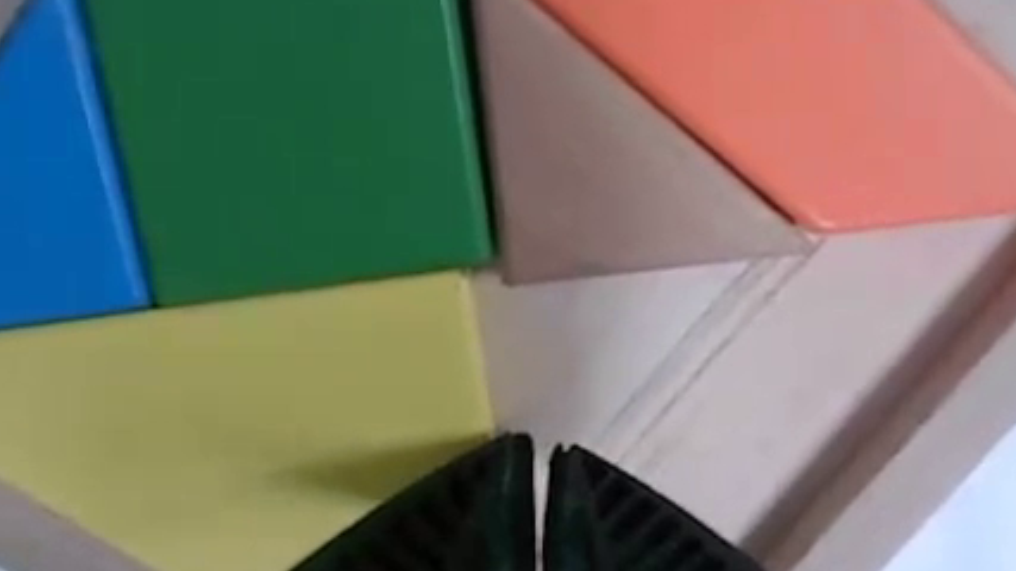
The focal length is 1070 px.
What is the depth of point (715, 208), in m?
0.118
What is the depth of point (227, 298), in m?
0.117
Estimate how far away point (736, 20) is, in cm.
11.2
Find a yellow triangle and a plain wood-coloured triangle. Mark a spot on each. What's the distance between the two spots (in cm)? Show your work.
Yellow triangle: pixel (215, 436), depth ~ 12.4 cm
Plain wood-coloured triangle: pixel (605, 186), depth ~ 11.6 cm
Difference in the image plane ~ 5.3 cm
Depth difference = 12.4 - 11.6 = 0.8 cm
Distance = sqrt(difference in the image plane**2 + depth difference**2) = sqrt(5.3**2 + 0.8**2) = 5.4 cm
